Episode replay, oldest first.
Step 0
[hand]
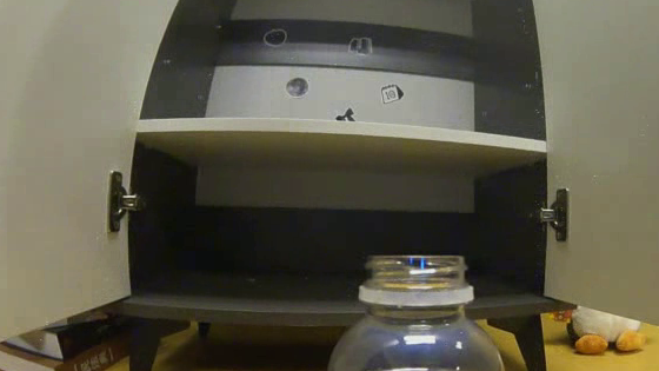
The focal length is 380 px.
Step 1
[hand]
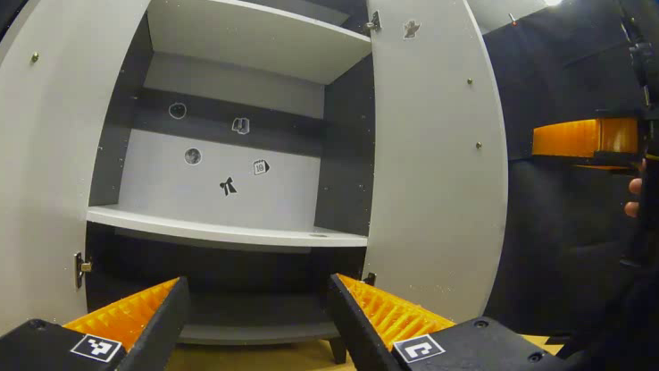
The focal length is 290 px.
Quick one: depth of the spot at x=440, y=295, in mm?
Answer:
Estimated at 336 mm.
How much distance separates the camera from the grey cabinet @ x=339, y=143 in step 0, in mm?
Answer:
Looks like 409 mm.
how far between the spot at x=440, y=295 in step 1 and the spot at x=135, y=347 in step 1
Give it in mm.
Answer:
I get 358 mm.
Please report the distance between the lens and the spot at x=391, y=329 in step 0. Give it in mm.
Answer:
It's 104 mm away.
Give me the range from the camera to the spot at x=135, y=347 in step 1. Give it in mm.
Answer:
That's 67 mm.
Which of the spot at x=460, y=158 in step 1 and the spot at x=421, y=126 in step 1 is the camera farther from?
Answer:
The spot at x=421, y=126 in step 1 is farther.
